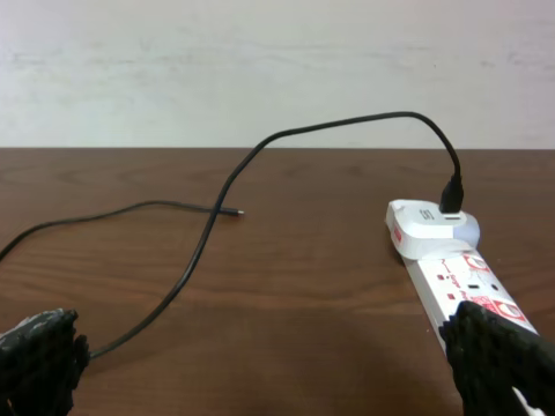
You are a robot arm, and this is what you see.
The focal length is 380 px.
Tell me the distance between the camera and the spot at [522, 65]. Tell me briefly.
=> Looks like 54.9 cm.
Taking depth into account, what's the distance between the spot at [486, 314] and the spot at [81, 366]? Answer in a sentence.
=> My estimate is 10.0 cm.
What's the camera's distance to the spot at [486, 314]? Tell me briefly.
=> Roughly 8.7 cm from the viewpoint.
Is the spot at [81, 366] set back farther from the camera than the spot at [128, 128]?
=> no
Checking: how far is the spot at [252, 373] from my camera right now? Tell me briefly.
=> Around 26.6 cm.
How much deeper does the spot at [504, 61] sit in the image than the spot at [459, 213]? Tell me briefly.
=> Just about 19.2 cm.
